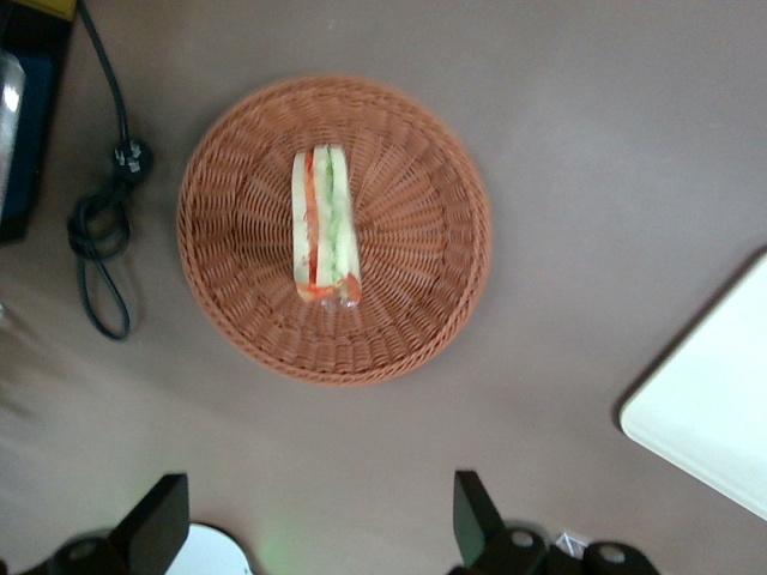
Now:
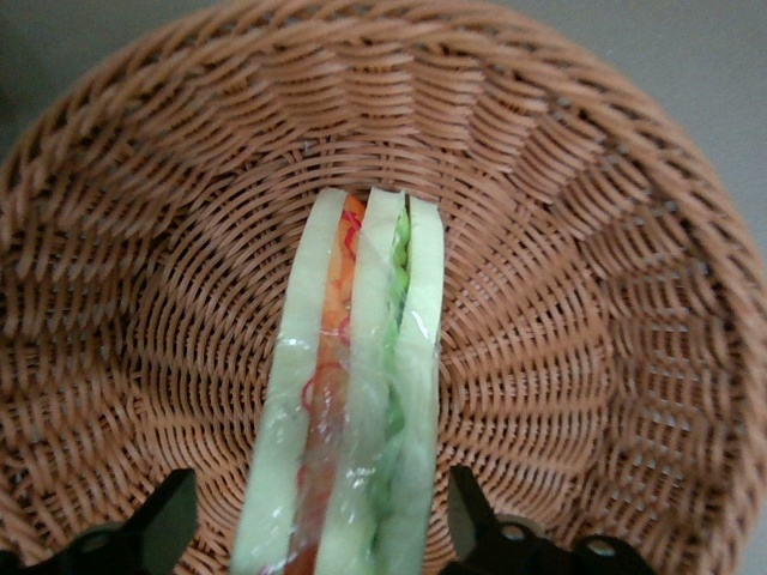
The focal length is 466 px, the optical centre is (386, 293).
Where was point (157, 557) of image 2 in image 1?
on the gripper
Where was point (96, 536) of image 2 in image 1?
on the gripper
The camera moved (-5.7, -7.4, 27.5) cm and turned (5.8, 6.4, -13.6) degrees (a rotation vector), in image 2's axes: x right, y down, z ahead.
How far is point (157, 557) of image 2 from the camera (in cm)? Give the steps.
Match in image 1: it moves with the camera, so can't triangulate
Depth by eye ≈ 11.5 cm
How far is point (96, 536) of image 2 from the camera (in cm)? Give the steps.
Match in image 1: it moves with the camera, so can't triangulate
Depth by eye ≈ 10.2 cm
